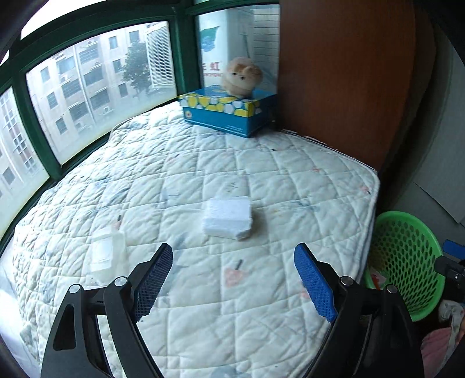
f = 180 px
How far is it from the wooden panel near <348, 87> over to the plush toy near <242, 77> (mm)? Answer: ~225 millimetres
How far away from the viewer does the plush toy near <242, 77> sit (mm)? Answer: 305 millimetres or so.
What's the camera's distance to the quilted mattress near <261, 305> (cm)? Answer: I'd say 17.4 centimetres.
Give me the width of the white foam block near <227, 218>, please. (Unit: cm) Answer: I'd estimate 6.4 centimetres.
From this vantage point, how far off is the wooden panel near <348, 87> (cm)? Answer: 25.6 centimetres from the camera.
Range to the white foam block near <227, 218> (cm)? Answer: 22.6 centimetres, roughly.
